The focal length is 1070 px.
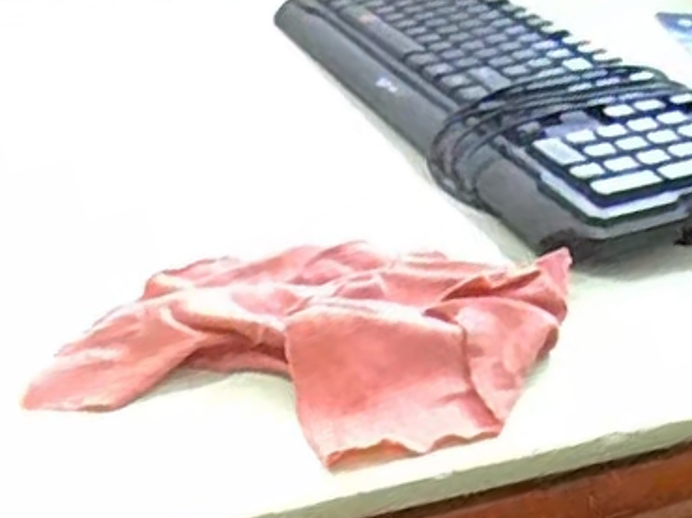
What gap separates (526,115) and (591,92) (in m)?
0.052

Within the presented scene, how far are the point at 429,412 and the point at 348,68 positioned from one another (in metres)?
0.376

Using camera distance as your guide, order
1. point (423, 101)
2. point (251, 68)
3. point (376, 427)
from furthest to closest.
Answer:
point (251, 68)
point (423, 101)
point (376, 427)

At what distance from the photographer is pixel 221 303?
41.5 centimetres

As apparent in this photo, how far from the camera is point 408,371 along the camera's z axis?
0.396 metres

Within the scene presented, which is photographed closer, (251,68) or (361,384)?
(361,384)

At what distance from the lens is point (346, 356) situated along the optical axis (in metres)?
0.391

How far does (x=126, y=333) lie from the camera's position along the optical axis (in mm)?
408

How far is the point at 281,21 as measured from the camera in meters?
0.827

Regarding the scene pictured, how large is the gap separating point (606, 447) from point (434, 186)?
0.748ft

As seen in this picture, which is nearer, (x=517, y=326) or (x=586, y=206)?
(x=517, y=326)

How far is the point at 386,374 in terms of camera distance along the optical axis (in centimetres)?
39.2

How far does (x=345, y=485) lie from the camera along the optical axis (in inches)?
13.93

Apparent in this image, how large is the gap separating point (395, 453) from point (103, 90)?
0.481 m

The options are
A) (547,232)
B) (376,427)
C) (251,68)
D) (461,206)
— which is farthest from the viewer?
(251,68)

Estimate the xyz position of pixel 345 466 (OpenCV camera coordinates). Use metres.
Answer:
(0.000, 0.069, 0.358)

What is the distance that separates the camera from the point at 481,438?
37.3 centimetres

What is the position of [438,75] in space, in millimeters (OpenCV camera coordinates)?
(56, -109, 647)

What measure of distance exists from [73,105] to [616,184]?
404mm

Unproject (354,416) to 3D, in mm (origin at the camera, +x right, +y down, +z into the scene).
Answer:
(3, 56, 383)

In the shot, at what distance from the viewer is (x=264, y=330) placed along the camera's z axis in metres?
0.404

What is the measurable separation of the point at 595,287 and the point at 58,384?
237mm

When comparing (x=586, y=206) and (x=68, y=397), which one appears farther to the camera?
(x=586, y=206)
